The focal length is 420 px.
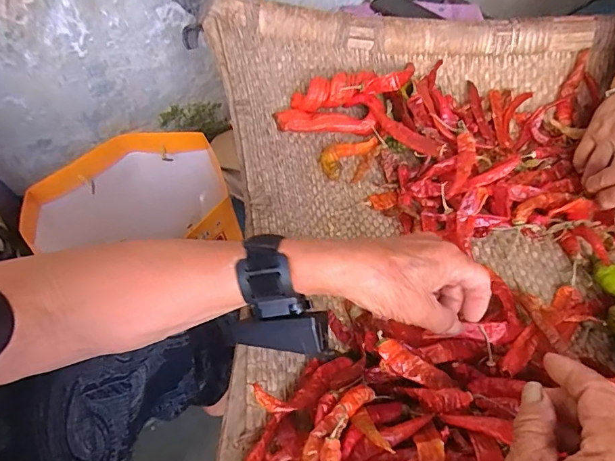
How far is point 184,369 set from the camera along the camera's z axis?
38.7cm

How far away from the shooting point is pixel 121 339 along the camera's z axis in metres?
0.284

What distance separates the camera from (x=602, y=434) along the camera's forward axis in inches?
7.00

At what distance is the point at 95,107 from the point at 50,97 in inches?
2.47

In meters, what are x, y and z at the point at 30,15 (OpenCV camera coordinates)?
(-0.353, -0.274, 0.582)

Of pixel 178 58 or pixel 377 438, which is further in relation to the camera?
pixel 178 58

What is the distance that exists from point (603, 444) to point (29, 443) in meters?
0.365

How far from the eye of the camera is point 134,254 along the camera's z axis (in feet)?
0.923

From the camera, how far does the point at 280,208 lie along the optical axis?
0.434 m

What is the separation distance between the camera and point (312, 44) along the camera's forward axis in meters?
0.530

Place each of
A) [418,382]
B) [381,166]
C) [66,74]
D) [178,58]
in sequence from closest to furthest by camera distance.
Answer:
[418,382], [381,166], [66,74], [178,58]

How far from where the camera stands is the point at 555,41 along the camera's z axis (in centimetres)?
54.2

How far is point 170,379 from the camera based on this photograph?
0.380 meters

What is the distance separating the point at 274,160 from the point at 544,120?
0.364 metres

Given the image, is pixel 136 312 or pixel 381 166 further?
pixel 381 166

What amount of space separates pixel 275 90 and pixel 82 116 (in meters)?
0.376

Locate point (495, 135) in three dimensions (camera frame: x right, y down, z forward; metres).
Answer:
(0.241, -0.121, 0.530)

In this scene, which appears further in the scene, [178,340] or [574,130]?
[574,130]

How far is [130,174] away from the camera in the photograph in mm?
684

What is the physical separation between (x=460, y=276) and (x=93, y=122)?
667mm

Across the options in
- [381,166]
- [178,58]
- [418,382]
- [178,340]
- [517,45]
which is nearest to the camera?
[418,382]

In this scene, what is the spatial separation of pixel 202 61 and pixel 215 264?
0.579 m

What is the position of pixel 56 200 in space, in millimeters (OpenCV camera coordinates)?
(-361, -41, 636)
